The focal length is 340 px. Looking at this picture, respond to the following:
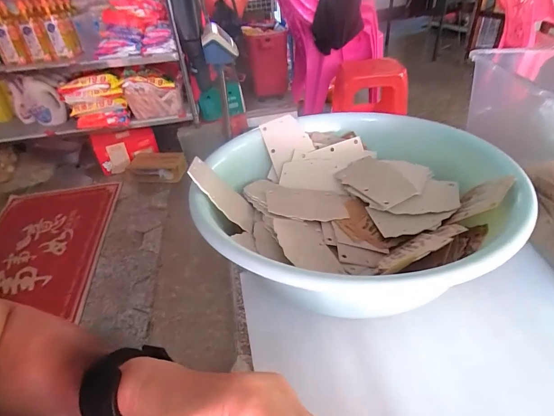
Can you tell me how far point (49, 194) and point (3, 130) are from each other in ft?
2.10

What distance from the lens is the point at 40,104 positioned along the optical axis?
2.00m

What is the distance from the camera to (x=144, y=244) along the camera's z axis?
60.36 inches

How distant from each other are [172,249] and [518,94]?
1.38m

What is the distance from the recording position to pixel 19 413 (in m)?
0.28

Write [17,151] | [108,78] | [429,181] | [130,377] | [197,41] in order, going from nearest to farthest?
[130,377] < [429,181] < [197,41] < [108,78] < [17,151]

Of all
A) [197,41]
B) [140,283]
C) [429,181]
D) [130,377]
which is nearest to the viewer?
[130,377]

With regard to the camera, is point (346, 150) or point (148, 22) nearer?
point (346, 150)

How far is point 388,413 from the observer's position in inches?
9.62

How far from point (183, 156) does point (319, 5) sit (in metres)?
1.11

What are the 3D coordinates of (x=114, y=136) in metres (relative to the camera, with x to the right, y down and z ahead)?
(-0.976, -0.426, 2.030)

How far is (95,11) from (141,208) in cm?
134.9

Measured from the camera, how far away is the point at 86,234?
5.335ft

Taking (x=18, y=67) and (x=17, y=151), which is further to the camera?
(x=17, y=151)

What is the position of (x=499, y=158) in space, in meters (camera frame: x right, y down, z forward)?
(0.213, -0.047, 0.324)

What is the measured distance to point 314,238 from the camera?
334mm

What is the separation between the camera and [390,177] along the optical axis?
374 mm

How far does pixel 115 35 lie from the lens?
188.1 cm

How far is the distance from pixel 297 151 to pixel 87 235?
1.54 m

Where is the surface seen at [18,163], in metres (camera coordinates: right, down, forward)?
(-1.581, -0.274, 2.070)

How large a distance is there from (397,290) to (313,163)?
229 mm

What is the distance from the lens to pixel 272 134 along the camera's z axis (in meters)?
0.43

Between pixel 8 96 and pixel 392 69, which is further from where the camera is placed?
pixel 8 96
